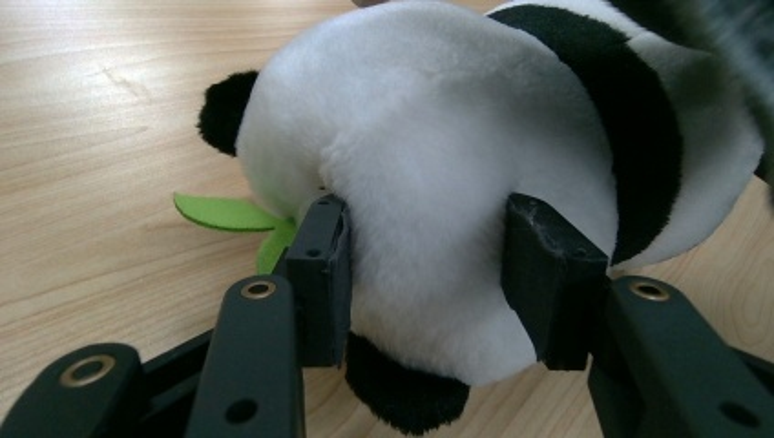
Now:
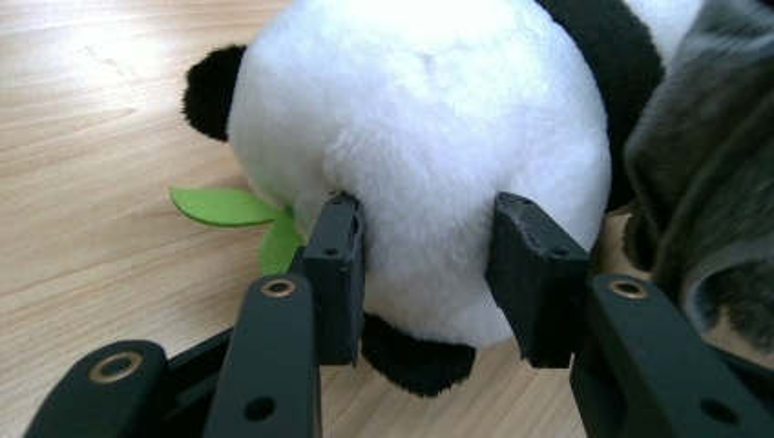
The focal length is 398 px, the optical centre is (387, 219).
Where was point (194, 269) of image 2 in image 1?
[202, 278]
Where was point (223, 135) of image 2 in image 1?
[232, 149]
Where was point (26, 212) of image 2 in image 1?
[42, 222]
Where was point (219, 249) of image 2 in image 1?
[227, 260]
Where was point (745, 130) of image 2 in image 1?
moved
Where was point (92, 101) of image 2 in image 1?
[107, 119]
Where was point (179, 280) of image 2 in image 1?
[188, 288]
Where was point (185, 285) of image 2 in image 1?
[193, 294]
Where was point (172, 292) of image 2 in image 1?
[181, 301]
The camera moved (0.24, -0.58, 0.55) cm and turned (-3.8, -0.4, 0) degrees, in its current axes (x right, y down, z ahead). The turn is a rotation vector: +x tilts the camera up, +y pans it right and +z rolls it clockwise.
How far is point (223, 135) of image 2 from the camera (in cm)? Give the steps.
Match in image 1: (232, 149)
Lens distortion: small
With the camera's turn undone = (232, 149) rotated by (3.8, 0.4, 0) degrees = (233, 122)
Shift in y = 122 - 135 = -13 px
Pixels from centre = 122 - 219 = -97 px
Depth = (focal length × move down - pixels from centre × move ahead) / shift = (398 × (-0.58) - (-97) × 0.55) / (-13) = (-230.84 - (-53.35)) / (-13) = -177.49 / (-13) = 13.7 cm
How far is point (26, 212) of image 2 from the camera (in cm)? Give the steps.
Match in image 1: (42, 222)
Lens distortion: small
With the camera's turn undone = (42, 222) rotated by (3.8, 0.4, 0) degrees = (46, 196)
Shift in x = 46 - 26 = 20 px
Pixels from centre = 46 - 387 = -341 px
Depth = (focal length × move right - pixels from centre × move ahead) / shift = (398 × 0.24 - (-341) × 0.55) / 20 = (95.52 - (-187.55)) / 20 = 283.07 / 20 = 14.2 cm
